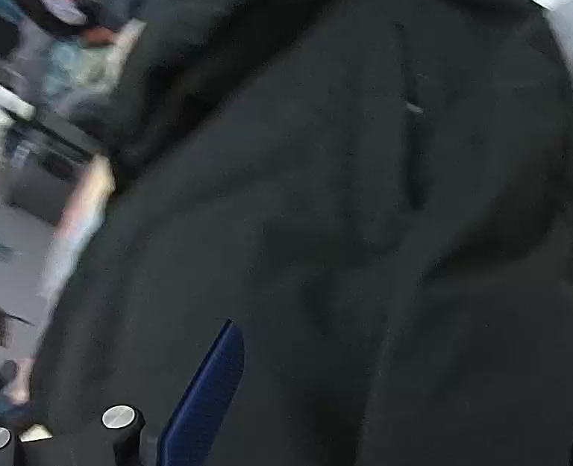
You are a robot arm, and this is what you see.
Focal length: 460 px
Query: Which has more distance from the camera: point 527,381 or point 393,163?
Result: Point 393,163
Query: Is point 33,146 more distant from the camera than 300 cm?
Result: No
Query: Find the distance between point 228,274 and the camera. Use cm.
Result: 20.6 cm
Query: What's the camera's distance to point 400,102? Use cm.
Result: 20.0 cm
